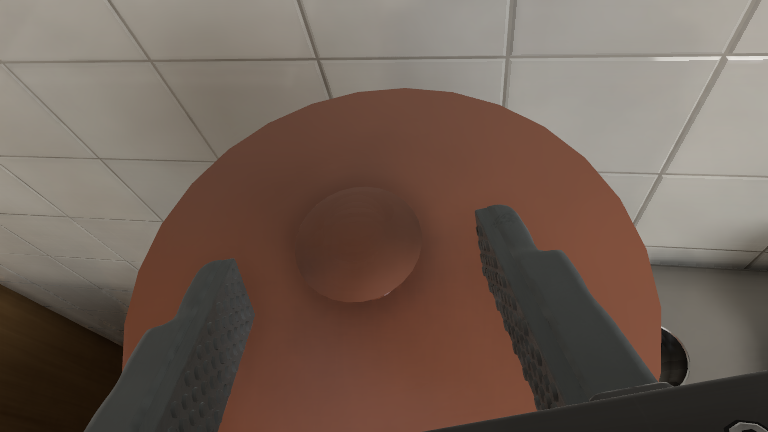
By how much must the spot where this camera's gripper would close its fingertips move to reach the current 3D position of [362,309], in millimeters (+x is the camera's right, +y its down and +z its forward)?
(0, 17, 25)

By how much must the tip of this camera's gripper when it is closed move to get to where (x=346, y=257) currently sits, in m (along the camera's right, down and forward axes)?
(-0.004, -0.001, 0.005)

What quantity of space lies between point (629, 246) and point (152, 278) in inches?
7.09

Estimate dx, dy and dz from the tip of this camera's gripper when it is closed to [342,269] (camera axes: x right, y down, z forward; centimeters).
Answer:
(-0.6, 0.2, 0.5)

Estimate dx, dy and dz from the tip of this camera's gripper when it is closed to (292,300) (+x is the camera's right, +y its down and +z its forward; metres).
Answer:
(-0.025, 0.015, 0.031)

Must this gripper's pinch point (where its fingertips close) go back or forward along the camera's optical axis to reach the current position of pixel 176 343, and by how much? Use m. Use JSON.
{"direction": "back", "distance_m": 0.038}

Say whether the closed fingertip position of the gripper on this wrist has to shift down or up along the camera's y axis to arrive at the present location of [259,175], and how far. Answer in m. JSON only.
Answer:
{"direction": "up", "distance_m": 0.030}

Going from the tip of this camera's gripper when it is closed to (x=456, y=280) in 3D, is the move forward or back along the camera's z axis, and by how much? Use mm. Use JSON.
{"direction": "forward", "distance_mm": 27}

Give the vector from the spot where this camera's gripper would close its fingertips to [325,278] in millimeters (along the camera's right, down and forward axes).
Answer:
(-11, 5, 7)

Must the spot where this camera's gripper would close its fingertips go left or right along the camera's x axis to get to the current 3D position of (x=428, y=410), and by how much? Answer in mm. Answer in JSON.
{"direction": "right", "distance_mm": 20}

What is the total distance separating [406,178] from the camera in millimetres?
203

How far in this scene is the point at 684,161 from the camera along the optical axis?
48.7 centimetres

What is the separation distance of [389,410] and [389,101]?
0.134 meters

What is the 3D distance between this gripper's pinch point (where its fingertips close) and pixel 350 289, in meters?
0.010

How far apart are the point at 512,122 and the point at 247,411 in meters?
0.151

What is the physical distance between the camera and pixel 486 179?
0.661 ft

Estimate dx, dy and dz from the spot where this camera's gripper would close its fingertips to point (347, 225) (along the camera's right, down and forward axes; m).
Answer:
(-0.004, -0.011, 0.011)

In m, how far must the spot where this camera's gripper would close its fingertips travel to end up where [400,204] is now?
0.027

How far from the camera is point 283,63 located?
0.443 m

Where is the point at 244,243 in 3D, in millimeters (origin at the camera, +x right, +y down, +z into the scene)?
(-52, 10, 200)
